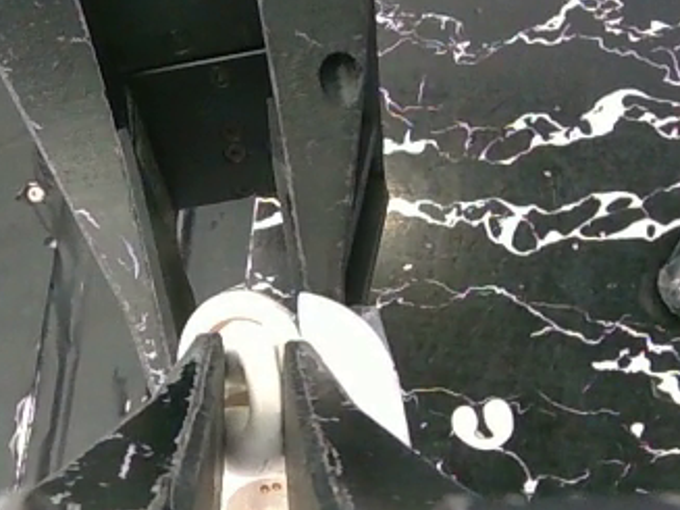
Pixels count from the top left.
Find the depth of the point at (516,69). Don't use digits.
forty-four centimetres
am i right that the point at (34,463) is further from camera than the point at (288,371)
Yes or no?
yes
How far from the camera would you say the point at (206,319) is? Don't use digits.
fifteen centimetres
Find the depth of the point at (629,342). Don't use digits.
forty-one centimetres
